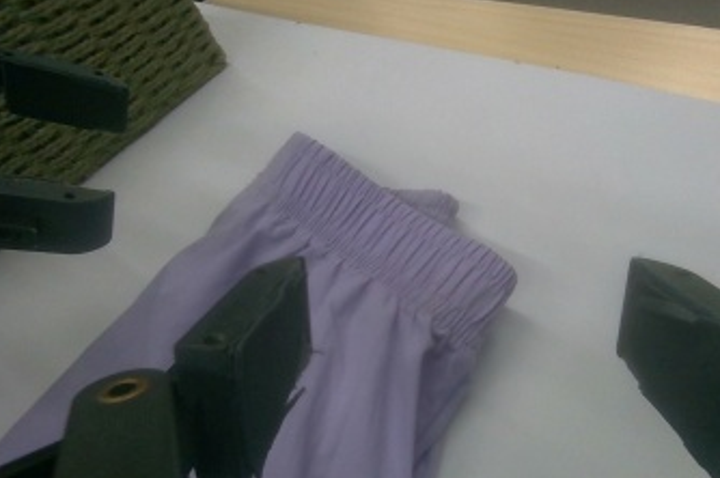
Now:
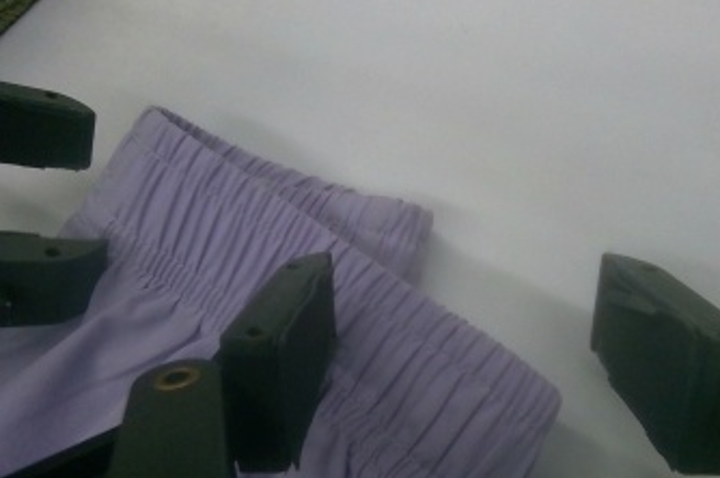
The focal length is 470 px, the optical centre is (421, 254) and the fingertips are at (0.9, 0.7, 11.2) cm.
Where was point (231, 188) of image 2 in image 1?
[337, 167]
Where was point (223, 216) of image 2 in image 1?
[330, 181]
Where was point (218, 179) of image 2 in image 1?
[330, 162]
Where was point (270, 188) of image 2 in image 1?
[360, 169]
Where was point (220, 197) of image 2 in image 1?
[330, 171]
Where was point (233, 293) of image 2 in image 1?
[332, 222]
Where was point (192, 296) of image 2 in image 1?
[306, 223]
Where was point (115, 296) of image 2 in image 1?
[262, 220]
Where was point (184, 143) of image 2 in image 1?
[313, 144]
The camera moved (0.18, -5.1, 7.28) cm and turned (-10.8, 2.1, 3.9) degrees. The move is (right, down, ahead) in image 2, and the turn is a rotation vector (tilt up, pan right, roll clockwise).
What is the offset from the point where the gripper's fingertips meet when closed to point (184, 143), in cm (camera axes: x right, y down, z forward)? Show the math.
Match in image 1: (313, 144)
Lens distortion: small
Without the rotation = (313, 144) rotated by (10.8, -2.1, -3.9) degrees = (276, 52)
Shift in x = 276 - 184 = 92 px
Pixels from centre = 276 - 421 = -145 px
Depth = (focal length × move right - pixels from centre × move ahead) / shift = (470 × 0.18 - (-145) × 7.28) / 92 = (84.6 - (-1055.6)) / 92 = 1140.2 / 92 = 12.4 cm
Right of the camera = (x - centre x) × depth / focal length = (184 - 421) × 12.4 / 470 = -6.3 cm
Down from the camera = (y - centre y) × depth / focal length = (143 - 254) × 12.4 / 470 = -2.9 cm
Offset = (right, down, depth) - fingertips = (-6.3, -2.9, 12.4) - (0.9, 0.7, 11.2) = (-7.2, -3.6, 1.2) cm
Between the fingers? no
